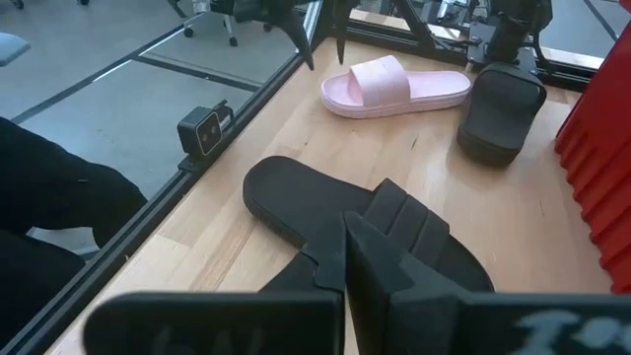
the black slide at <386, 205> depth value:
27.7 centimetres
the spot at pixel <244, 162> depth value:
40.8 centimetres
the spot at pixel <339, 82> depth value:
50.7 centimetres
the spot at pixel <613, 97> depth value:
35.4 centimetres
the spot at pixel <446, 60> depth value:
63.2 centimetres
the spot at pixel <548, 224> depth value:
36.4 centimetres
